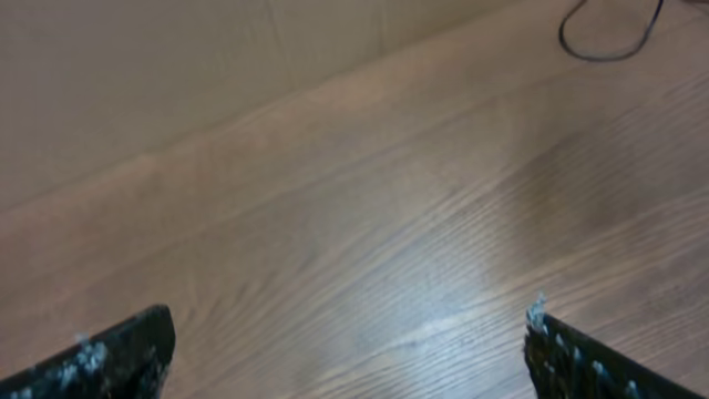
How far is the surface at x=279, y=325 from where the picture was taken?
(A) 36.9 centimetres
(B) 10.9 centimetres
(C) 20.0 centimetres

A

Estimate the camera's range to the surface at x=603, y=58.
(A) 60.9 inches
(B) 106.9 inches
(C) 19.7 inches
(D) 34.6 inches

C

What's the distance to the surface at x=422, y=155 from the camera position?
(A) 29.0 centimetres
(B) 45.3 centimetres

B

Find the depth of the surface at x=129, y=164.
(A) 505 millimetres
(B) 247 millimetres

A

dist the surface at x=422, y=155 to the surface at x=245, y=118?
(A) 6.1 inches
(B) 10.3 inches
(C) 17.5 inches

B

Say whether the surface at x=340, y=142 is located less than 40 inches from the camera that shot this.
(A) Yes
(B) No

A

